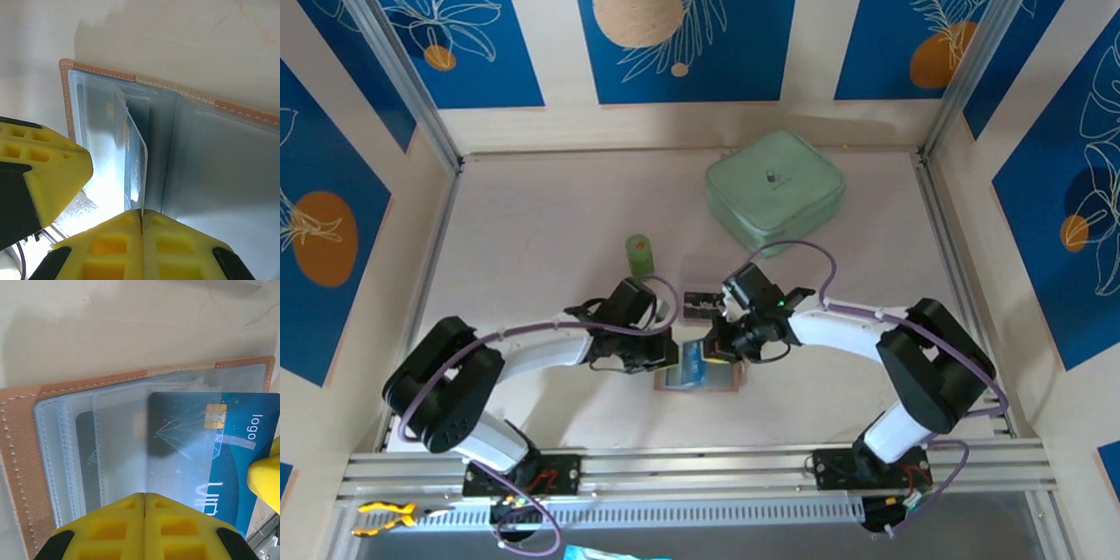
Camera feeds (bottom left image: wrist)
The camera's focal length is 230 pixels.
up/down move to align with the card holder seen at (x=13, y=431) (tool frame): up 36 mm
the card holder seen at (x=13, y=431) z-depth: 75 mm
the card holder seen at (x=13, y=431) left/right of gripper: left
